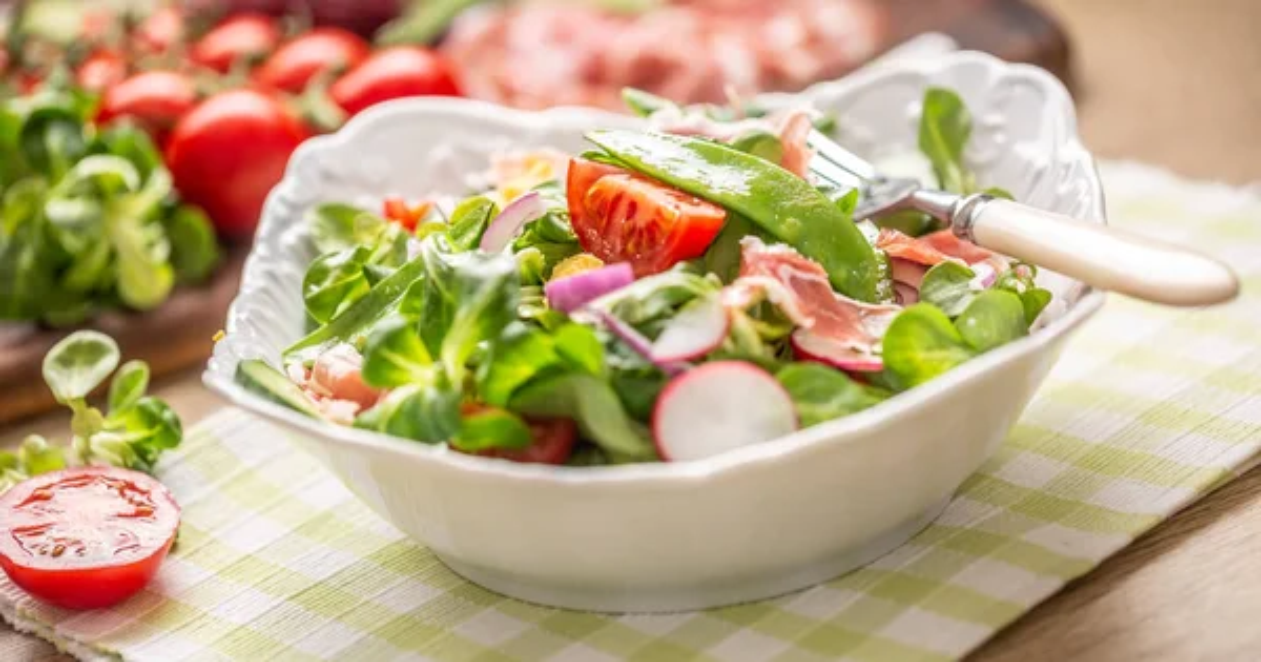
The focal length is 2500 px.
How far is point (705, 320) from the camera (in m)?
0.545
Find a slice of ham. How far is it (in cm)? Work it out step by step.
Position in the image: (816, 305)
Opposite edges: (740, 244), (879, 360)
Span in the image = sqrt((879 - 740)**2 + (360 - 244)**2) = 181 px
Real span ~ 4.1 cm
Distance from the camera = focal length * real span / span in the image = 2500 * 4.1 / 181 = 56.6 cm
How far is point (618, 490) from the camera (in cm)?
52.2
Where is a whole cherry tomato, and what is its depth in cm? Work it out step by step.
Position in the image: (232, 156)
Opposite edges: (207, 213), (261, 93)
Span in the image = sqrt((261 - 207)**2 + (213 - 93)**2) = 132 px
Real span ~ 4.4 cm
Distance from the camera = focal length * real span / span in the image = 2500 * 4.4 / 132 = 83.3 cm
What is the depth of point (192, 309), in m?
0.782
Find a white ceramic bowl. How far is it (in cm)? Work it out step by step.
Position in the image: (679, 501)
Opposite edges: (213, 387), (1096, 305)
Span in the image = sqrt((1096 - 213)**2 + (387 - 305)**2) = 887 px
Real span ~ 19.6 cm
Distance from the camera = focal length * real span / span in the image = 2500 * 19.6 / 887 = 55.2 cm
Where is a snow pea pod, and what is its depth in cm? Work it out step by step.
Position in the image: (755, 200)
Opposite edges: (593, 131), (879, 265)
Span in the image = sqrt((879 - 593)**2 + (265 - 131)**2) = 316 px
Real span ~ 7.4 cm
Distance from the camera = focal length * real span / span in the image = 2500 * 7.4 / 316 = 58.5 cm
